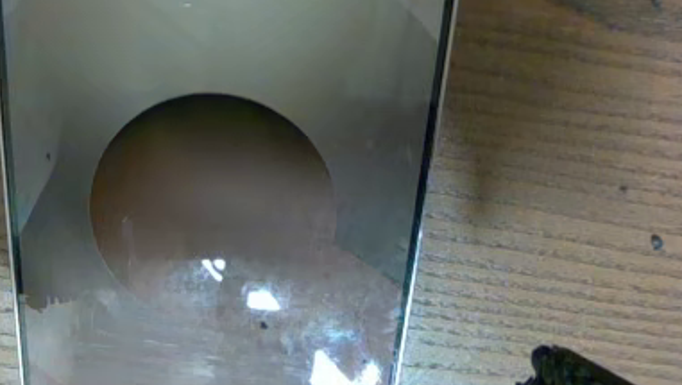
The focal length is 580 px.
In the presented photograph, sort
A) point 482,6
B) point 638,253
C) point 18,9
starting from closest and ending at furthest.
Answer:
1. point 18,9
2. point 482,6
3. point 638,253

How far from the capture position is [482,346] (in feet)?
0.440

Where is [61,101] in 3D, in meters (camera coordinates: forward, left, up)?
(0.094, 0.048, 0.016)

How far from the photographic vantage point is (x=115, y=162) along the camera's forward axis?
0.325ft

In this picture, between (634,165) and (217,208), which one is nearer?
(217,208)

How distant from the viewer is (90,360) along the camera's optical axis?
0.370ft

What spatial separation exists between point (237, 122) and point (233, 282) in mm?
31

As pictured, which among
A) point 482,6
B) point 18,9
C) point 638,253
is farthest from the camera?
point 638,253

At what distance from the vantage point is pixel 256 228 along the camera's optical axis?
10.7 centimetres

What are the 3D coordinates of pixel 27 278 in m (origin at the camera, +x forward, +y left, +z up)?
(0.105, 0.060, -0.017)

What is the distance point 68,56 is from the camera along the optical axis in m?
0.092

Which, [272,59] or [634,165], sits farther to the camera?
[634,165]

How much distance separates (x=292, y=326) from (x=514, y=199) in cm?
5.1

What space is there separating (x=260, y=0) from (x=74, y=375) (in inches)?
3.27

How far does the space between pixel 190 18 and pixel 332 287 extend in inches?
2.21

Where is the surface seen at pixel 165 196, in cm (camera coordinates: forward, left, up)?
(10.2, 3.2, -0.1)

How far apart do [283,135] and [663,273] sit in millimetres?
88

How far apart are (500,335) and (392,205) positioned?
4.5 centimetres

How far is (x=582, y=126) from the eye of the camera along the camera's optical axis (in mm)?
120

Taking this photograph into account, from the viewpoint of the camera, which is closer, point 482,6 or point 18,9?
point 18,9

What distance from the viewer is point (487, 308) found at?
0.131m

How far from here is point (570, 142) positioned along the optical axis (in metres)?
0.121

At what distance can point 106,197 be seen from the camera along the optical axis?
101 mm
